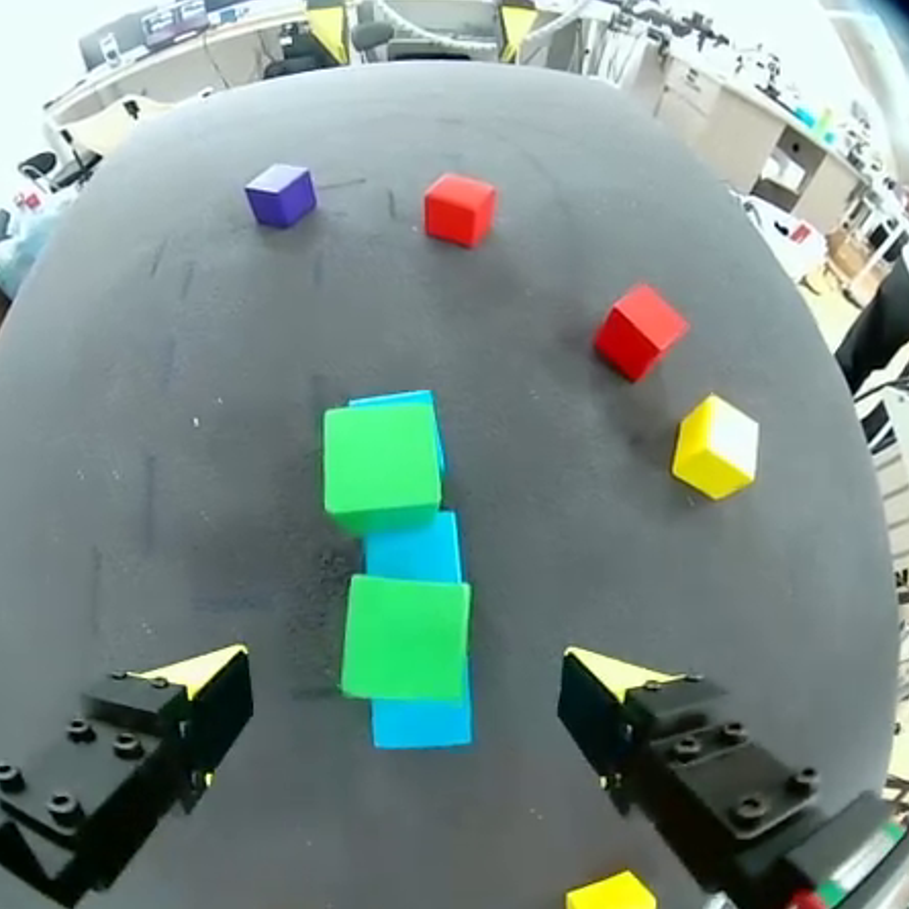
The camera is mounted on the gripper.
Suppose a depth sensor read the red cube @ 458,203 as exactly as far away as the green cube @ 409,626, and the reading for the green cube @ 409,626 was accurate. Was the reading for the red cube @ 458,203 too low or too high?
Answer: too low
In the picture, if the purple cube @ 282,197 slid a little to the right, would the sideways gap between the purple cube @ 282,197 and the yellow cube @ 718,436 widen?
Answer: no
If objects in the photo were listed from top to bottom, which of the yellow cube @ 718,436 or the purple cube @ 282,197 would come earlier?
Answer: the purple cube
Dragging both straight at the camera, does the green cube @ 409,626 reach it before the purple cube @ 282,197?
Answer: yes
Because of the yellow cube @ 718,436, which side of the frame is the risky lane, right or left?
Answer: right
